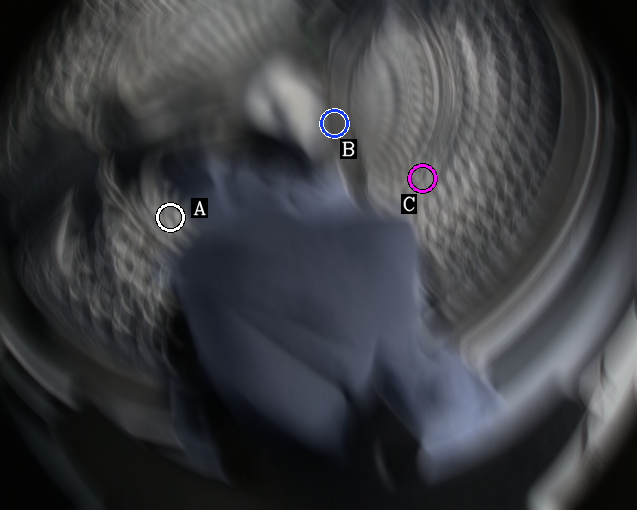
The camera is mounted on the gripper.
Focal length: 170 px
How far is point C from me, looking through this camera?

That's 257 millimetres.

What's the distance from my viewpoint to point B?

I'd say 160 millimetres.

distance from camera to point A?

About 177 millimetres.

